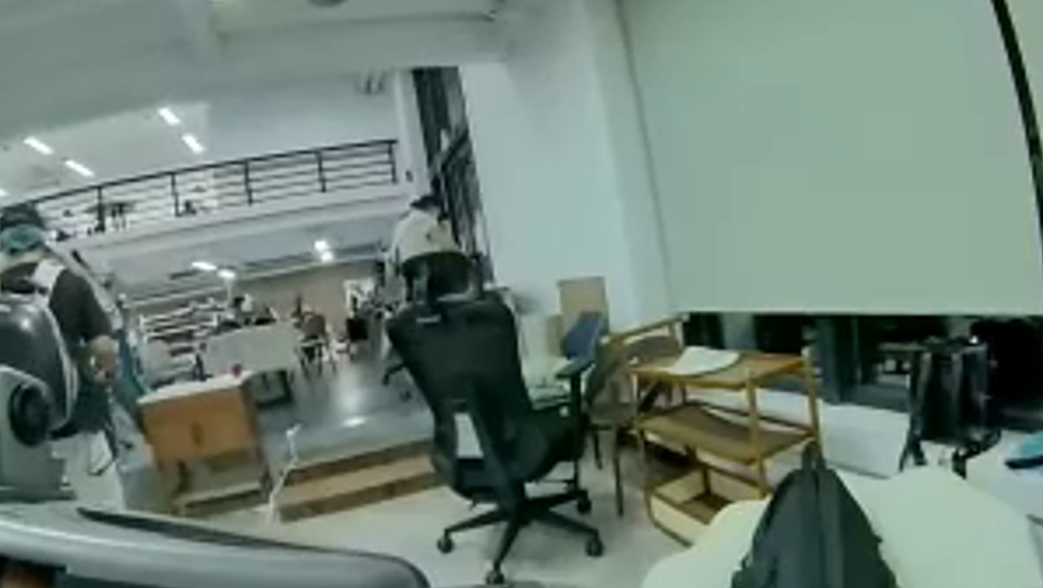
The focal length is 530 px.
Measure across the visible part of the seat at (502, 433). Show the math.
Physical size ≈ 56.4 cm
Edges: (430, 450), (584, 414)
Size in pixels = √((584 - 430)² + (450 - 414)²) = 158 px
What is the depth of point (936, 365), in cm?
122.2
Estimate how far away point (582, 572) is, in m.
1.74
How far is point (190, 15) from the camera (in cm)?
228.9
